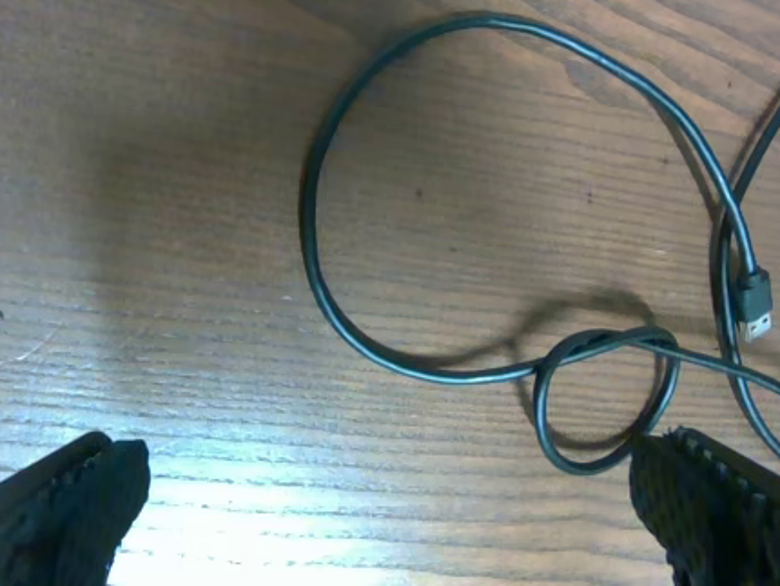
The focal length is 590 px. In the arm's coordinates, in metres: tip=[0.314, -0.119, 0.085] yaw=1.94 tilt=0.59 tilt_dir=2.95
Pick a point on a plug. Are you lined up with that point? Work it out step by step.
Plug: at (751, 289)
Where the gripper would land: (286, 377)
Offset right in the picture ≈ 0.177 m
Offset up in the picture ≈ 0.029 m
Picture right, in the arm's axes = (cos(yaw), sin(yaw)) = (cos(1.94), sin(1.94)) = (-0.361, 0.933)
Picture up, in the arm's axes = (-sin(yaw), cos(yaw)) = (-0.933, -0.361)
Move = offset right * picture right + offset up * picture up = 0.177 * (-0.361, 0.933) + 0.029 * (-0.933, -0.361) = (-0.091, 0.155) m
New position = tip + move = (0.314, -0.119) + (-0.091, 0.155) = (0.223, 0.036) m
Length of the move = sqrt((-0.091)^2 + 0.155^2) = 0.180 m
Lined up (within 0.02 m)? 0.180 >= 0.02, so no
